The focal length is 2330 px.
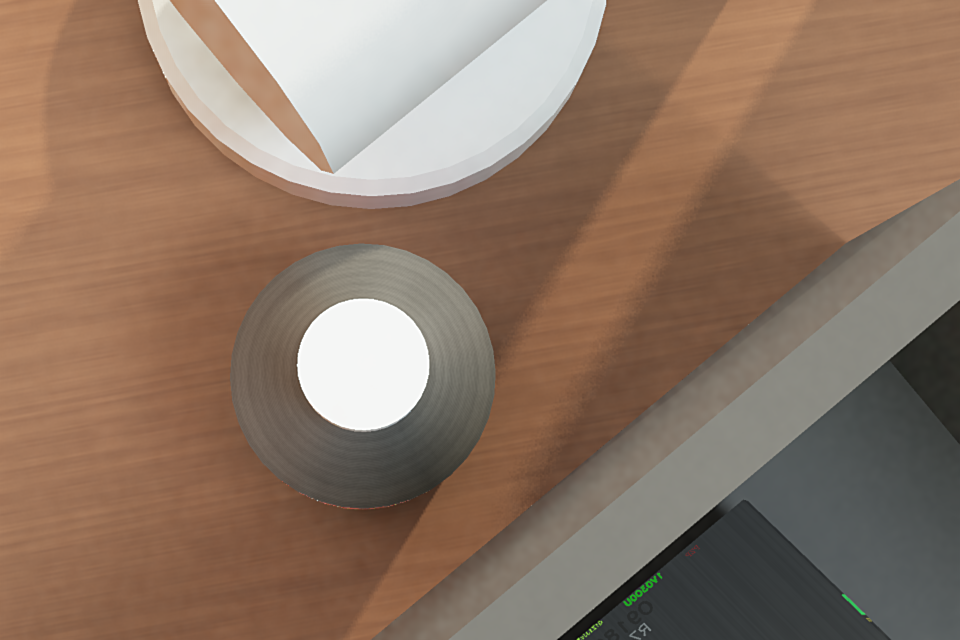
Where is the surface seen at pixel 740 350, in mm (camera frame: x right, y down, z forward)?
(66, 8, 589)

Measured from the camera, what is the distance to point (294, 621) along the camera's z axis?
663 mm

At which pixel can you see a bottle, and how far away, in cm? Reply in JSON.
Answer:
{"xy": [362, 376], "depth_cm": 53.1}

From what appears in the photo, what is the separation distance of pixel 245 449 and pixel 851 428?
17.5cm

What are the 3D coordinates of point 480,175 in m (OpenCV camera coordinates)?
(0.000, -0.041, 0.657)

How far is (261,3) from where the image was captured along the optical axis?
505mm

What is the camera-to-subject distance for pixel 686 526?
17.73 inches

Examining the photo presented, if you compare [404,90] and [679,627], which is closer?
[404,90]

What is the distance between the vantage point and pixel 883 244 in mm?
544

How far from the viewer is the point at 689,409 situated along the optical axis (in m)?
0.529

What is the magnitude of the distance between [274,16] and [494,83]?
0.145 meters

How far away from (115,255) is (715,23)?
18.8 cm

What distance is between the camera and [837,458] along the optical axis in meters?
0.672

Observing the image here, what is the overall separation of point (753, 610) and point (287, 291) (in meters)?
0.155

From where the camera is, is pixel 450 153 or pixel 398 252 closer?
pixel 398 252

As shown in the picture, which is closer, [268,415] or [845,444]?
[268,415]

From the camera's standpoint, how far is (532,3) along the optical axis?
0.551m

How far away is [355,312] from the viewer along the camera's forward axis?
532mm
